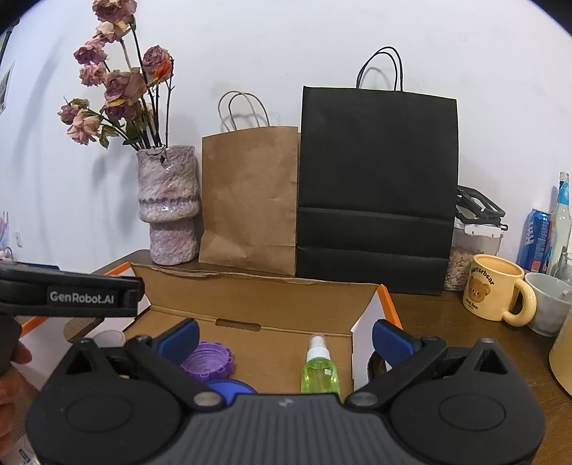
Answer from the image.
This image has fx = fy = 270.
Do you think the yellow bear mug at (495,293) or the purple ridged lid at (209,360) is closer to the camera? Reply in plain English. The purple ridged lid is closer.
Please report the distance between the lens and the open cardboard box at (257,286). Reply in plain English. The depth is 304 millimeters.
Quick one: depth of the spot at (67,247)? Reply in plain English. 776 millimeters.
Camera distance of the spot at (63,292)? Reply in plain English. 90 millimeters, roughly.
The spot at (492,121) and the spot at (119,303): which is further from the camera? Reply in plain English. I'd go with the spot at (492,121).
Depth of the spot at (292,371) from the viewer? Reply in plain English. 248 millimeters, roughly.
